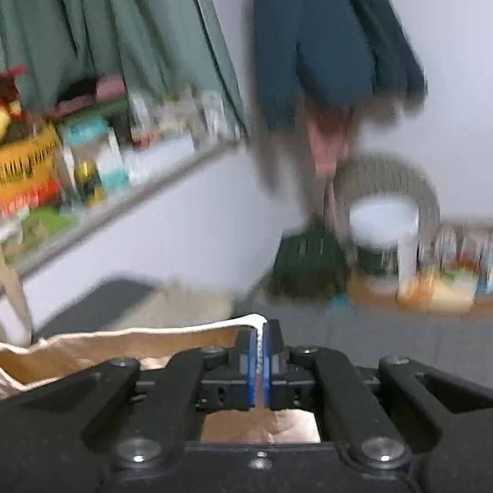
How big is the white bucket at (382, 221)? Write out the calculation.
Actual size ≈ 36.9 cm
Edge pixels: (384, 194), (384, 293)
Apparent size = 293 - 194 = 99 px
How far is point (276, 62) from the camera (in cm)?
112.3
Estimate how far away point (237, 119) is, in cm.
136.0
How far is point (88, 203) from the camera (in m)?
0.969
